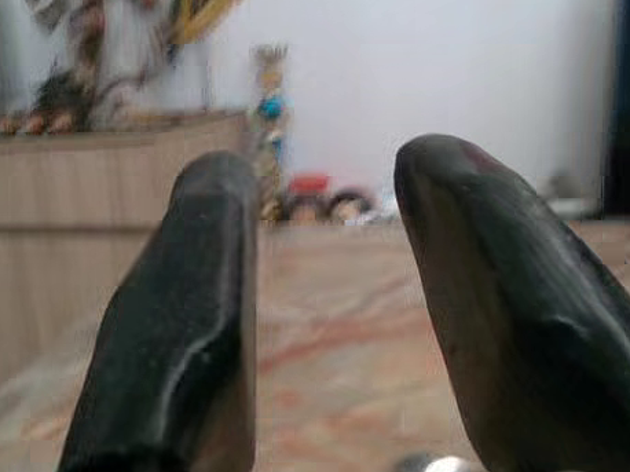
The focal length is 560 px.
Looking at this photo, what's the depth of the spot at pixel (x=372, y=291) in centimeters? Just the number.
64.8
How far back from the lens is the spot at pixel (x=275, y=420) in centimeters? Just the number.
41.3
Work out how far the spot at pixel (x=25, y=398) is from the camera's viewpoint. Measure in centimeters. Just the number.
44.6
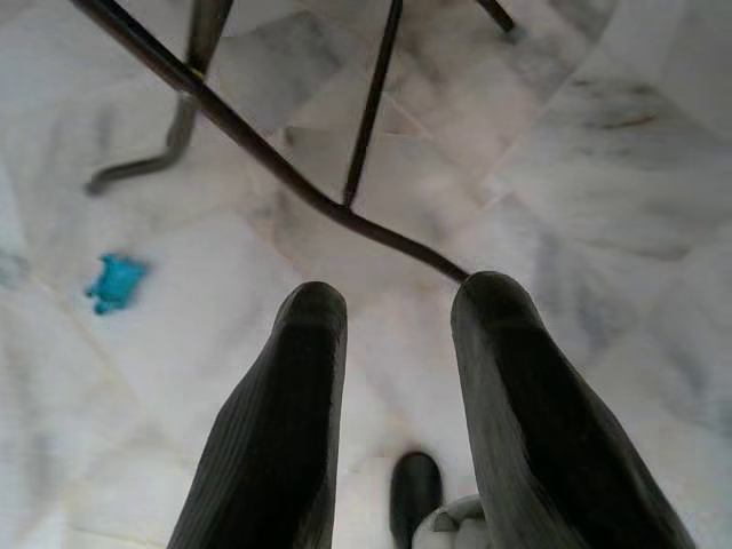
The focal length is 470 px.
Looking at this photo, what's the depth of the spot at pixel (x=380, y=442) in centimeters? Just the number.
63.5
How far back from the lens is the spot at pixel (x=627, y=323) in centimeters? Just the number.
66.9
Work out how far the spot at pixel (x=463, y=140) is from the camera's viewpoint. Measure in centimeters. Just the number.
77.5
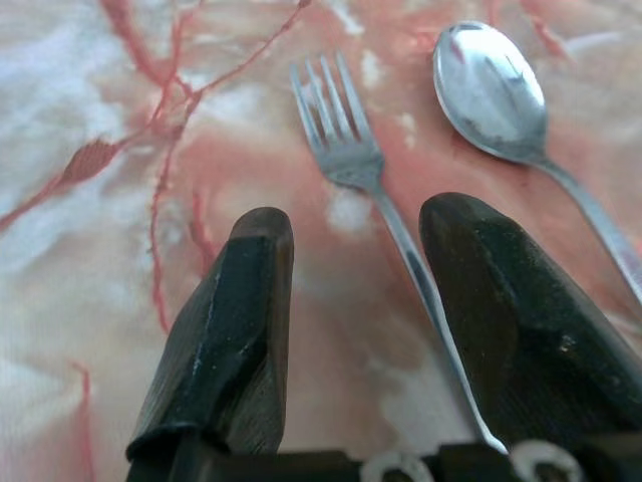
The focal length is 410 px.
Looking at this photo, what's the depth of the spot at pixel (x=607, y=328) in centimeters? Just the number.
6.3
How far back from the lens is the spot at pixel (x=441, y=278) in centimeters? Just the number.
10.3
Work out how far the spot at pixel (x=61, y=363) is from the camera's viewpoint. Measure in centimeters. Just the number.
10.9
